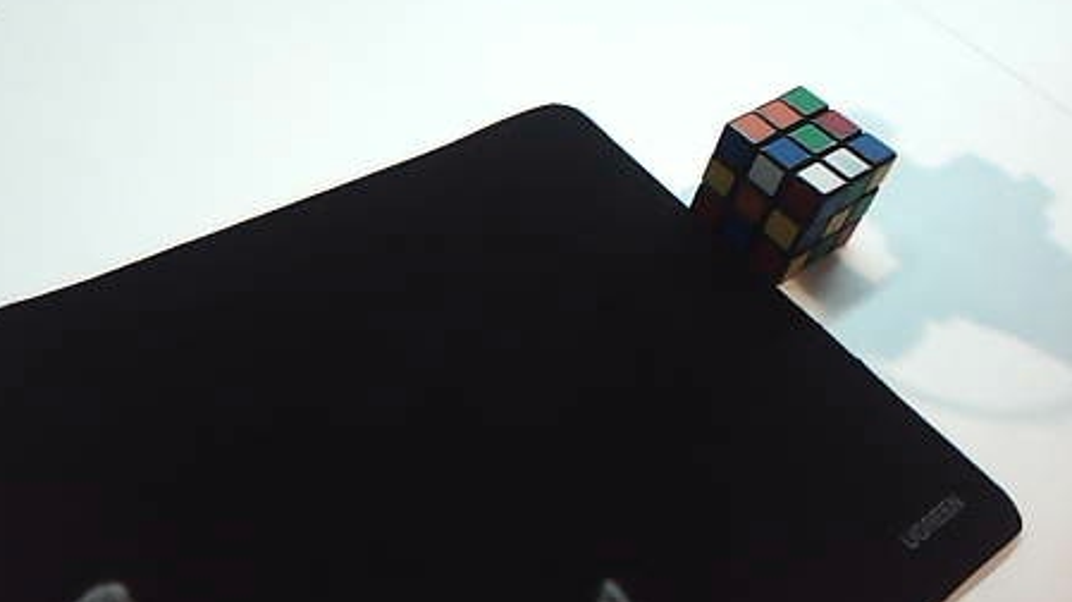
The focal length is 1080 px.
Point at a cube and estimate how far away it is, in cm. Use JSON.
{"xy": [791, 182], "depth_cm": 47.1}
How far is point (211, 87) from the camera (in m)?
0.540
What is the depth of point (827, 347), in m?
0.475
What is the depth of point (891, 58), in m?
0.656
